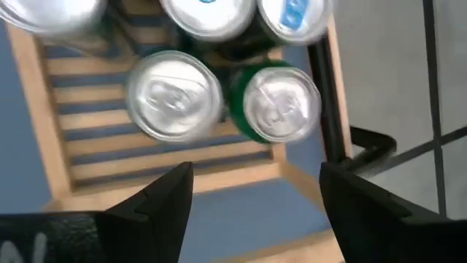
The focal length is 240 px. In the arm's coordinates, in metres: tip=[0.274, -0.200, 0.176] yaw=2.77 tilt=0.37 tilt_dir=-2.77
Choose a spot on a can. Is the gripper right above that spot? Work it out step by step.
Can: at (174, 91)
Where the gripper would land: (204, 133)
Error right in the image ≈ -0.036 m
Error up in the image ≈ 0.040 m
Image right, in the arm's axes = (cos(yaw), sin(yaw)) = (cos(2.77), sin(2.77)) = (-0.932, 0.363)
Image up, in the arm's axes = (-sin(yaw), cos(yaw)) = (-0.363, -0.932)
Move = error right × image right + error up × image up = -0.036 × (-0.932, 0.363) + 0.040 × (-0.363, -0.932) = (0.019, -0.050) m
Target = tip + move = (0.274, -0.200) + (0.019, -0.050) = (0.293, -0.250) m
Distance to move = √(0.019² + (-0.050)²) = 0.053 m
Lined up (within 0.02 m)? 0.053 ≥ 0.02, so no
